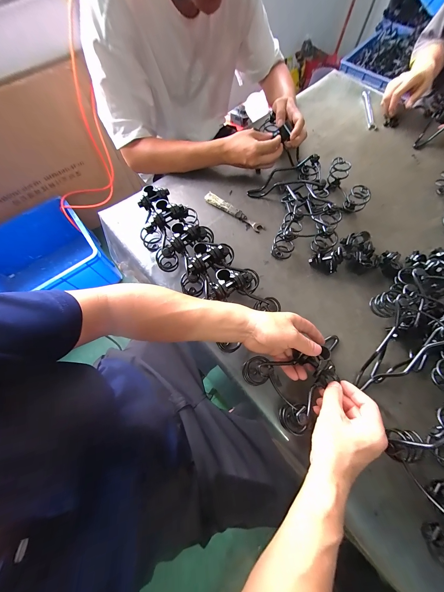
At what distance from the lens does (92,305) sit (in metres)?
0.28

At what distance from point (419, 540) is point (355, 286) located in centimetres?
38.5

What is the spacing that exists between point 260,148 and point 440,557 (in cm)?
73.0

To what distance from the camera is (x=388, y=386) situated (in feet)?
1.25

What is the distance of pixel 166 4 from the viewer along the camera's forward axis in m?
0.42

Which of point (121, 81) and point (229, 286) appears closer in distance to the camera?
point (229, 286)

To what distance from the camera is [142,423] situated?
0.38 metres

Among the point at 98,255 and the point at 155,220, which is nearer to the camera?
the point at 155,220

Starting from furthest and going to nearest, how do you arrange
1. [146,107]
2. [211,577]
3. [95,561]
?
1. [211,577]
2. [146,107]
3. [95,561]

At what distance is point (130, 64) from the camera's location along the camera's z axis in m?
0.47

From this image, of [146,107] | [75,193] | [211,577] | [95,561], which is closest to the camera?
[95,561]

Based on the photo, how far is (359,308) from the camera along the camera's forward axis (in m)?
0.42

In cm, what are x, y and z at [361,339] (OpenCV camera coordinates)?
(25.9, 8.0, 40.2)

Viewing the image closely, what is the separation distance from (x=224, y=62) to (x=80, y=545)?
42.44 inches

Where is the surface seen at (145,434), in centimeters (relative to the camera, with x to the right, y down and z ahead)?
(-13.0, 23.6, 36.9)

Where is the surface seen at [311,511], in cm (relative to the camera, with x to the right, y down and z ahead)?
(10.1, 24.3, 24.4)

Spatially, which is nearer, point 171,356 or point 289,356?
point 289,356

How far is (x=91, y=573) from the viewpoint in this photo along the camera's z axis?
0.621 feet

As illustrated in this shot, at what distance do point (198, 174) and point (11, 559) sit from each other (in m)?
0.67

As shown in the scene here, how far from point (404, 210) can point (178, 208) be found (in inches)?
21.16

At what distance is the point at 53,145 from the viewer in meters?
1.04

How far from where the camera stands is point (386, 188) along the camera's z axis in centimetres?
55.0

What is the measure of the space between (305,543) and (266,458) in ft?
0.74
